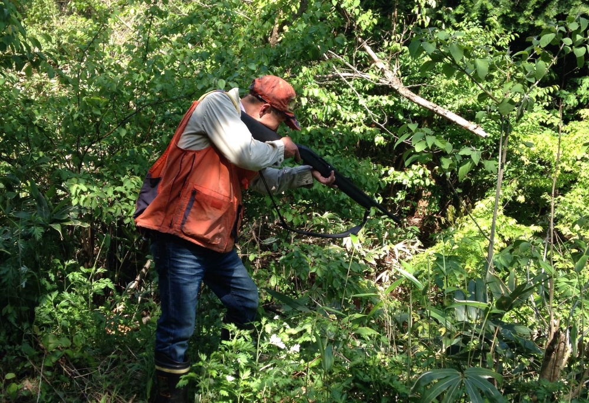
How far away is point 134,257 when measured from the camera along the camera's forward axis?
4980 mm

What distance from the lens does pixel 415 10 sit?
893cm

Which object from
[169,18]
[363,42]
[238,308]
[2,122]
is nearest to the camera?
[238,308]

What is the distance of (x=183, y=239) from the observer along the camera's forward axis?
9.86ft

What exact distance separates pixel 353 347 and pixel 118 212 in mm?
1920

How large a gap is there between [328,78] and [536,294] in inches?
207

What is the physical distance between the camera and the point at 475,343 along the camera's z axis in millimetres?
2830

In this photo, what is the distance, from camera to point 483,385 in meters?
2.47

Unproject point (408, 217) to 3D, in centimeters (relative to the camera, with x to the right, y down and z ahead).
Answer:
(227, 31, 1127)

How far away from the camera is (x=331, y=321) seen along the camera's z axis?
10.9 ft

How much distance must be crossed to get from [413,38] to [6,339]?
10.6 feet

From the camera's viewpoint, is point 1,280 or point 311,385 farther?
point 1,280

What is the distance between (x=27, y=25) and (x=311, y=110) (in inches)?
198

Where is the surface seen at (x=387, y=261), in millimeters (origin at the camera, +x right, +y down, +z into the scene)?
(1156, 740, 6996)

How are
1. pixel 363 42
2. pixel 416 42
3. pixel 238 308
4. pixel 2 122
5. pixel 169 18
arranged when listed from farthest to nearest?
1. pixel 363 42
2. pixel 169 18
3. pixel 2 122
4. pixel 238 308
5. pixel 416 42

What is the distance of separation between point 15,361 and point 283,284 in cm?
194

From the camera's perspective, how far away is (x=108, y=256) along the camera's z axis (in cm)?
492

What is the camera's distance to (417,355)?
117 inches

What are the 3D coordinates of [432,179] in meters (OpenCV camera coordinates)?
(2.56, -0.41, 10.46)

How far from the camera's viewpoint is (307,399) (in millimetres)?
2855

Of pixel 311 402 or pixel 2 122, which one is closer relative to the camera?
pixel 311 402

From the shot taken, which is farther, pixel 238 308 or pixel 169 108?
pixel 169 108

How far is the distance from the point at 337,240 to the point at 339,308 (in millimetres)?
2002
